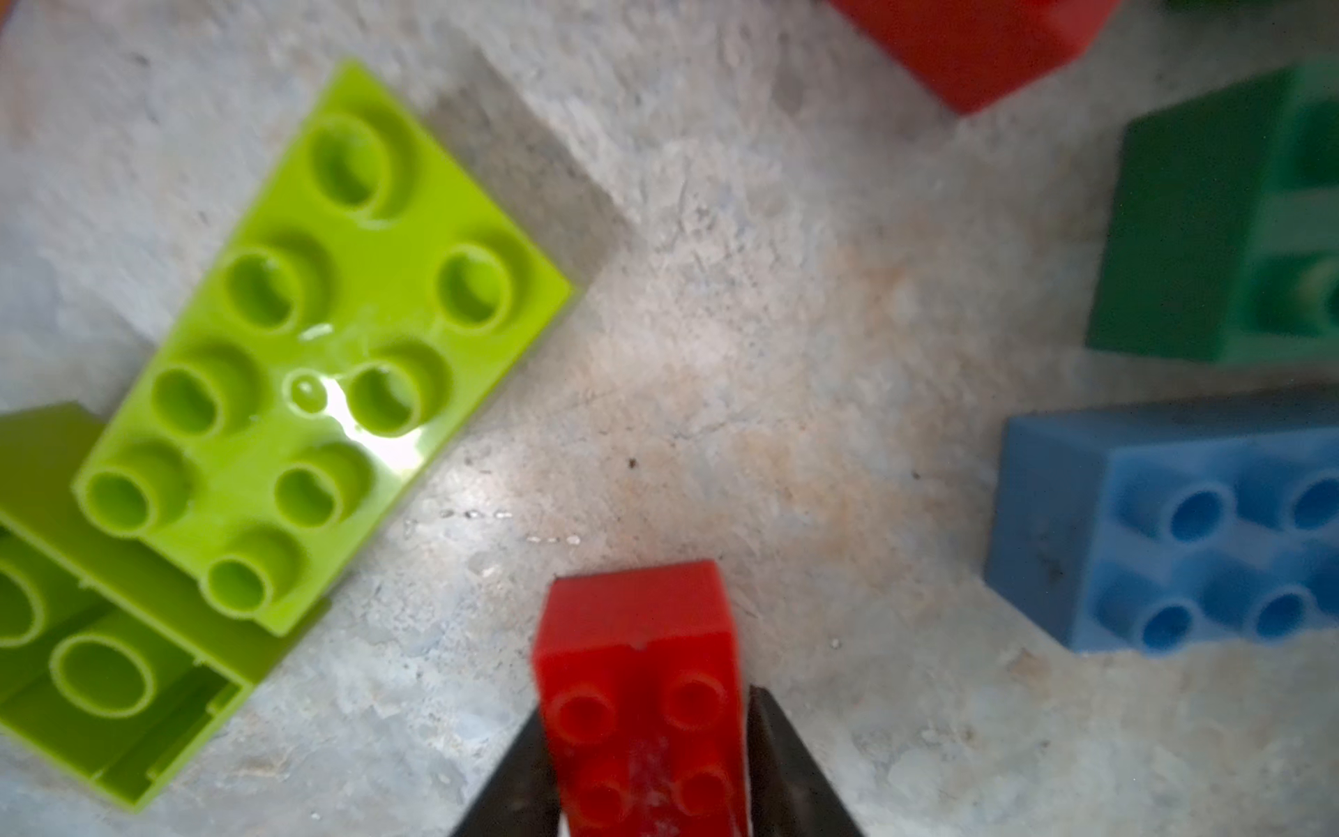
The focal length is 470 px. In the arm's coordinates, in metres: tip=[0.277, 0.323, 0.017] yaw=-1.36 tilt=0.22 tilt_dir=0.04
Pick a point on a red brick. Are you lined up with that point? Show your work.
Red brick: pixel (633, 637)
Going straight down, the gripper lands at: (654, 708)
Offset right in the picture: about -0.004 m
Offset up in the picture: about 0.028 m
Picture right, in the arm's axes = (cos(yaw), sin(yaw)) = (cos(-1.36), sin(-1.36)) = (0.209, -0.978)
Picture up, in the arm's axes = (-sin(yaw), cos(yaw)) = (0.978, 0.209)
Move = offset right * picture right + offset up * picture up = -0.004 * (0.209, -0.978) + 0.028 * (0.978, 0.209) = (0.027, 0.010) m
New position = tip + move = (0.277, 0.323) + (0.027, 0.010) = (0.304, 0.333) m
Distance to move = sqrt(0.027^2 + 0.010^2) = 0.029 m
Lined up (within 0.02 m)? 0.029 >= 0.02, so no
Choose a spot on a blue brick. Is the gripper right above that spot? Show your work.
Blue brick: pixel (1174, 522)
Going straight down, the gripper lands at: (654, 708)
Offset right in the picture: about 0.074 m
Offset up in the picture: about 0.045 m
Picture right, in the arm's axes = (cos(yaw), sin(yaw)) = (cos(-1.36), sin(-1.36)) = (0.209, -0.978)
Picture up, in the arm's axes = (-sin(yaw), cos(yaw)) = (0.978, 0.209)
Move = offset right * picture right + offset up * picture up = 0.074 * (0.209, -0.978) + 0.045 * (0.978, 0.209) = (0.059, -0.063) m
New position = tip + move = (0.277, 0.323) + (0.059, -0.063) = (0.336, 0.260) m
Distance to move = sqrt(0.059^2 + (-0.063)^2) = 0.086 m
Lined up (within 0.02 m)? 0.086 >= 0.02, so no
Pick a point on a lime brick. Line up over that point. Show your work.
Lime brick: pixel (318, 347)
Going straight down, the gripper lands at: (654, 708)
Offset right in the picture: about -0.044 m
Offset up in the picture: about 0.069 m
Picture right, in the arm's axes = (cos(yaw), sin(yaw)) = (cos(-1.36), sin(-1.36)) = (0.209, -0.978)
Picture up, in the arm's axes = (-sin(yaw), cos(yaw)) = (0.978, 0.209)
Move = offset right * picture right + offset up * picture up = -0.044 * (0.209, -0.978) + 0.069 * (0.978, 0.209) = (0.058, 0.057) m
New position = tip + move = (0.277, 0.323) + (0.058, 0.057) = (0.335, 0.380) m
Distance to move = sqrt(0.058^2 + 0.057^2) = 0.081 m
Lined up already (within 0.02 m)? 0.081 >= 0.02, so no
